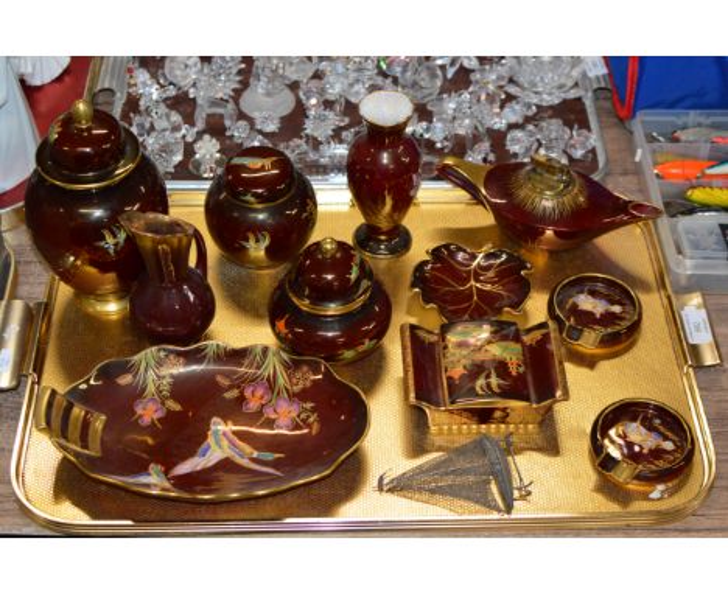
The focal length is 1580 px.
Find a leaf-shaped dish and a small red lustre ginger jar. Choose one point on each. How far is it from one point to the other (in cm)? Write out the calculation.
Leaf-shaped dish: pixel (207, 420), depth ~ 144.0 cm
Small red lustre ginger jar: pixel (330, 305), depth ~ 141.9 cm
Offset in the image plane ~ 15.4 cm
Depth offset = 144.0 - 141.9 = 2.1 cm
Total distance = sqrt(offset in the image plane**2 + depth offset**2) = sqrt(15.4**2 + 2.1**2) = 15.5 cm
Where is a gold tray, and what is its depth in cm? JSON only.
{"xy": [386, 401], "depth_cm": 147.1}
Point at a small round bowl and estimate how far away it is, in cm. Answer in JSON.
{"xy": [641, 443], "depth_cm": 143.1}
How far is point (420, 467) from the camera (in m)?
1.421
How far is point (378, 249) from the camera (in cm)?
158.5
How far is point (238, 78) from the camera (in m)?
1.767
